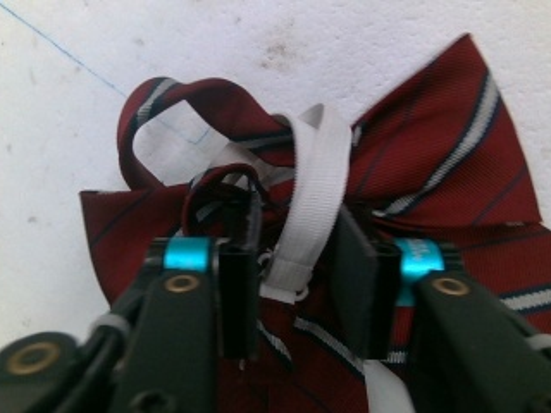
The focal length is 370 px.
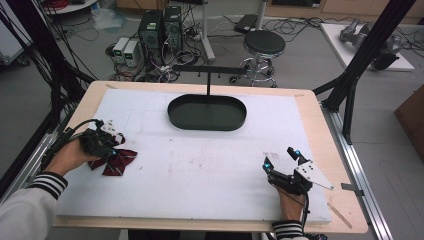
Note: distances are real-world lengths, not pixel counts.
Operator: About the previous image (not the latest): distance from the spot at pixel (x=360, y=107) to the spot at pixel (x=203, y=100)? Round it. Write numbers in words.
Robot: six centimetres
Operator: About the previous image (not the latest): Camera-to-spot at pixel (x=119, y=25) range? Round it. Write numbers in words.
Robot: fourteen centimetres
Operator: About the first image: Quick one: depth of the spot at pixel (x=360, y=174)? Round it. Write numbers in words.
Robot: nine centimetres
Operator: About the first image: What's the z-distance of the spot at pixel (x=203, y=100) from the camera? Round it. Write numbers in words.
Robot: nine centimetres
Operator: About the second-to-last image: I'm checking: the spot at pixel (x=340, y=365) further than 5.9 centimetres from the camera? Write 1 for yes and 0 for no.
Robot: 1
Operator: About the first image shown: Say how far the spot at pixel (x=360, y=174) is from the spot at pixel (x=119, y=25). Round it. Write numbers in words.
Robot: eleven centimetres
